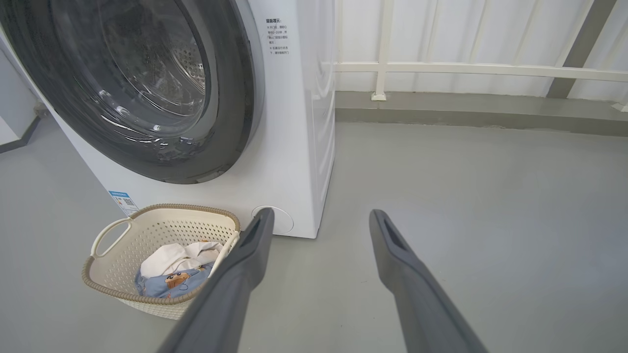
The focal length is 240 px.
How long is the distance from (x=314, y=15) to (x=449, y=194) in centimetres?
60.6

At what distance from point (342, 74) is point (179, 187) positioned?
0.90 meters

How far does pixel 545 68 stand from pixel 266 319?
1.32 metres

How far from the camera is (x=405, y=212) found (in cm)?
66.9

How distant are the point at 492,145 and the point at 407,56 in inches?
20.17

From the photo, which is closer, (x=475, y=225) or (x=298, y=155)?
(x=298, y=155)

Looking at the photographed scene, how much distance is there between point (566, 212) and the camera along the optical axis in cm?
62.0

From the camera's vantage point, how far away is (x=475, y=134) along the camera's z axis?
3.266ft

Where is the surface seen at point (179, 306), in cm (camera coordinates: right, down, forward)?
(-22.2, 21.8, 39.6)

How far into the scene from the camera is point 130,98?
475mm

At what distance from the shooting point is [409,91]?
1.22m

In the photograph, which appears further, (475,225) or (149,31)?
(475,225)

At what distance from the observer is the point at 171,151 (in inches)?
17.92

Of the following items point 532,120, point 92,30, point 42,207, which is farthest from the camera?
point 532,120

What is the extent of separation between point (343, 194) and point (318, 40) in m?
0.44

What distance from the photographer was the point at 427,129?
1.05 m

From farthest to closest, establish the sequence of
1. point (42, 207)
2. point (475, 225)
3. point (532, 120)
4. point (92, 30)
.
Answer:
point (532, 120) → point (42, 207) → point (475, 225) → point (92, 30)

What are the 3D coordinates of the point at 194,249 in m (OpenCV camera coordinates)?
(-0.269, 0.168, 0.545)

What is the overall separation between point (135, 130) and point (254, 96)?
0.29m

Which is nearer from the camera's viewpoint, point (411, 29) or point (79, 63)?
point (79, 63)

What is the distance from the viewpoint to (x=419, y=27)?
3.211 feet

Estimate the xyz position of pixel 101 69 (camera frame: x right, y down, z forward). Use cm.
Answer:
(-40.6, -20.5, 44.6)

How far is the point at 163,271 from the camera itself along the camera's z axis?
48.7cm
